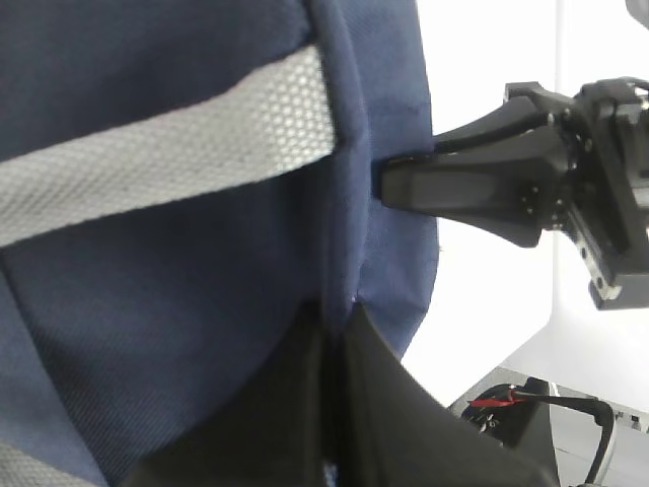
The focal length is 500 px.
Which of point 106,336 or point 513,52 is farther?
point 513,52

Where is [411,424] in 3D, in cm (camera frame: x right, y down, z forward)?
(1.2, 2.7, 6.9)

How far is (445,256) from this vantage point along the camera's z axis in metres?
0.568

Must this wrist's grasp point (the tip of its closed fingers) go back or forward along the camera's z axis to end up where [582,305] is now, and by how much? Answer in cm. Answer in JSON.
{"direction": "forward", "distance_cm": 70.6}

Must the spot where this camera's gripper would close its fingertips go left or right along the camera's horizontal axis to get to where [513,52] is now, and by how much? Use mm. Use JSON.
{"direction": "right", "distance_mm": 241}

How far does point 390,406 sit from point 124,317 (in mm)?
71

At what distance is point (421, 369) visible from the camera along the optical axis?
1.801 ft

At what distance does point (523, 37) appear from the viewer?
66.5cm

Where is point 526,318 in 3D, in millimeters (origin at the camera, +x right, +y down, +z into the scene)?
(294, 132, 729)

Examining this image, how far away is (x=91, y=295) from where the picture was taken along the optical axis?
0.114m

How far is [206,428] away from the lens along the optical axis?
0.217 ft

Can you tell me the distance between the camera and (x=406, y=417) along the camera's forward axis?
0.232 feet

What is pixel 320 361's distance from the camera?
0.303ft

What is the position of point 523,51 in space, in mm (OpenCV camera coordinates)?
(264, -233, 667)

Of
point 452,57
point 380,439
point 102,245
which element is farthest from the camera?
point 452,57

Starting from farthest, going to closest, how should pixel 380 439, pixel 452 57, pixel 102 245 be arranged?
pixel 452 57
pixel 102 245
pixel 380 439

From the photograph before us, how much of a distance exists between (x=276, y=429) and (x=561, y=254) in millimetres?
850

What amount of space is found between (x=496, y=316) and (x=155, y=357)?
0.612 metres

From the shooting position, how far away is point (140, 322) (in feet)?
0.387

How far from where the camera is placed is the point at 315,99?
0.314 ft

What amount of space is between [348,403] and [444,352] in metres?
0.527

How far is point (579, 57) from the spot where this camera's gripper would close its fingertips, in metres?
0.800

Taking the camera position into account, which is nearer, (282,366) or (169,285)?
(282,366)

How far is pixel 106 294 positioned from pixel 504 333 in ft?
2.142

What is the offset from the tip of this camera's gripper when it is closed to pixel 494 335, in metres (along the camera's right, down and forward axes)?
(0.222, 0.111, 0.541)

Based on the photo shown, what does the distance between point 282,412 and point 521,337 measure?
0.722m

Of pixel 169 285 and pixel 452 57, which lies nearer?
pixel 169 285
